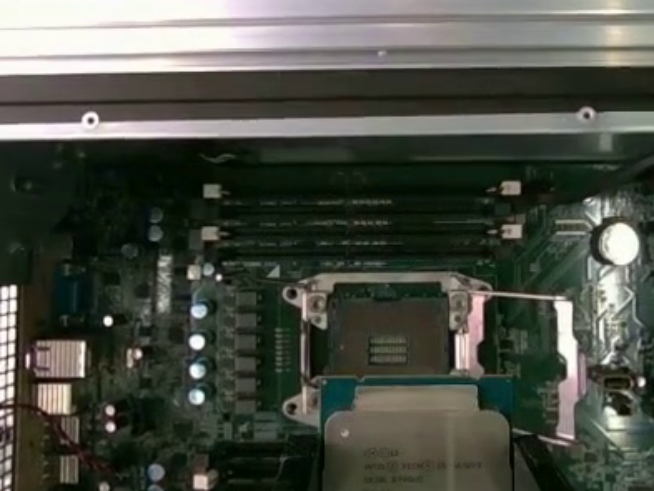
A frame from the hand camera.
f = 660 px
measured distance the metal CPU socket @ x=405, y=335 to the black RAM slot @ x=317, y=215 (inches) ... 3
